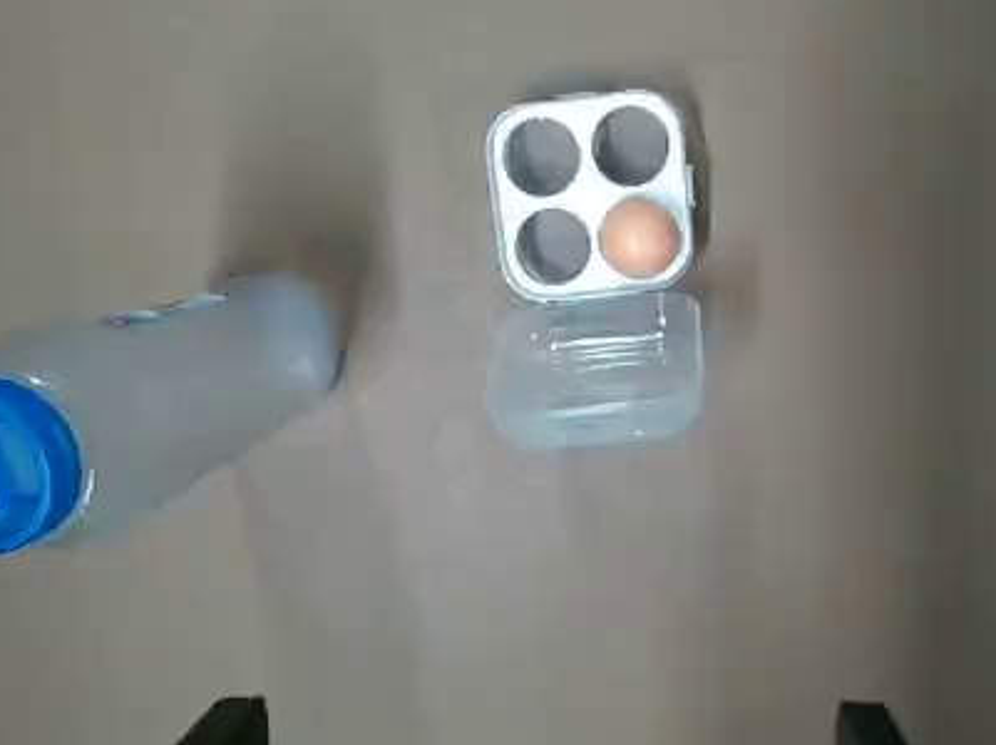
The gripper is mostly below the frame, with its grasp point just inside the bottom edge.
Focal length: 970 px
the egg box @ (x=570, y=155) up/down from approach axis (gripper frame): Up by 13.7 cm
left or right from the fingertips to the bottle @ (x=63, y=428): Left
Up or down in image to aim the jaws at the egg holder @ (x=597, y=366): Up
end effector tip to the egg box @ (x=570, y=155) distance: 40.3 cm
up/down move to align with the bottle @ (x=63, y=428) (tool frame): Up by 1.8 cm
